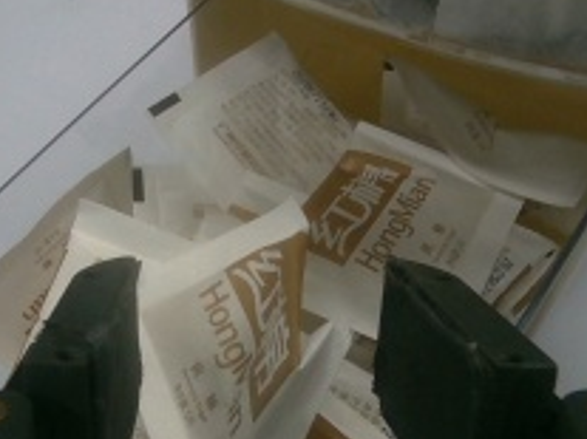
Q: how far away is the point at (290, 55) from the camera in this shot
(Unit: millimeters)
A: about 191 millimeters
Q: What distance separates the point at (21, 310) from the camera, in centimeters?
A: about 15.4 centimeters
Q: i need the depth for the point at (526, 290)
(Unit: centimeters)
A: about 15.5 centimeters
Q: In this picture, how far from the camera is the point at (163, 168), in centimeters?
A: about 17.3 centimeters
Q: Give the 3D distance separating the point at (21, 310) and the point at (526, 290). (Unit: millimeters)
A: about 127 millimeters
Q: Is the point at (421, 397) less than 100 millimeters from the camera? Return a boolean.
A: true
